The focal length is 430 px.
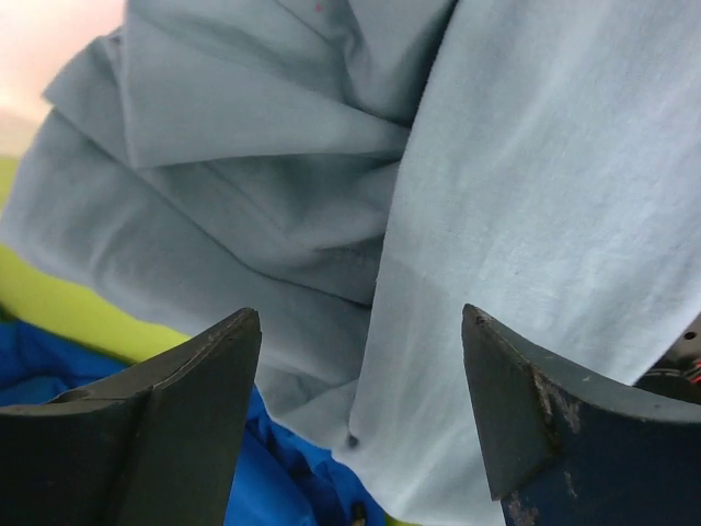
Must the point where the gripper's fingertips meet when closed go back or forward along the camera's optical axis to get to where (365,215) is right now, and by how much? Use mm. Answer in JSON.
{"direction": "forward", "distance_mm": 28}

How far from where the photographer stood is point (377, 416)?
179 mm

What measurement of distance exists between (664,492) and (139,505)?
0.262 feet

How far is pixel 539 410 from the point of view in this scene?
8.3cm

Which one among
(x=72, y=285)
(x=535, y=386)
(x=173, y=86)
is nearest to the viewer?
(x=535, y=386)

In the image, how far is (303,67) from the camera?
179mm

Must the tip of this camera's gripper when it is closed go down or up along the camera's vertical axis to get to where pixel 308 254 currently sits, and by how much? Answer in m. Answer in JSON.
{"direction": "up", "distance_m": 0.023}

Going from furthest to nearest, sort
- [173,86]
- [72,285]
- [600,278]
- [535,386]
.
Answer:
[72,285], [600,278], [173,86], [535,386]

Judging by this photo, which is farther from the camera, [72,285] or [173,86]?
[72,285]

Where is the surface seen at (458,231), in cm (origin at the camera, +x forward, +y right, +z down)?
(16.4, 3.9, -1.2)

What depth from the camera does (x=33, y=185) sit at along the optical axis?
156mm

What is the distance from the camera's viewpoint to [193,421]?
3.61 inches

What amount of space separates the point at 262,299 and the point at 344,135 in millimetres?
78

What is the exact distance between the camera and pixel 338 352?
0.187 metres

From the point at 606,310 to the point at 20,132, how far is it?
0.981 ft

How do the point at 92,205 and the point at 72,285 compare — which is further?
the point at 72,285

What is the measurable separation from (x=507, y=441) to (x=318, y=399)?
102 millimetres

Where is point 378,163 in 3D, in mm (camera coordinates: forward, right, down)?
(187, 10, -44)

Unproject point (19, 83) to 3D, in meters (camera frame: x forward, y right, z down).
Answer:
(0.209, -0.166, -0.089)

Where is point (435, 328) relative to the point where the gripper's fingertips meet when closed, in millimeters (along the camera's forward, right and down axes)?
(24, 31, 7)

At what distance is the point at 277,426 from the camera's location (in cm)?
29.0

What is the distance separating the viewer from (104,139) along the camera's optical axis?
0.550ft

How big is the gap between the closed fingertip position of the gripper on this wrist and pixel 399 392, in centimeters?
4.8

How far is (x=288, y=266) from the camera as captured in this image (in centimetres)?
18.9

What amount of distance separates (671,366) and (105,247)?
30.5cm

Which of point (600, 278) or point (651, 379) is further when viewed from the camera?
point (651, 379)

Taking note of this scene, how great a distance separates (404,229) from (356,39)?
0.083 metres
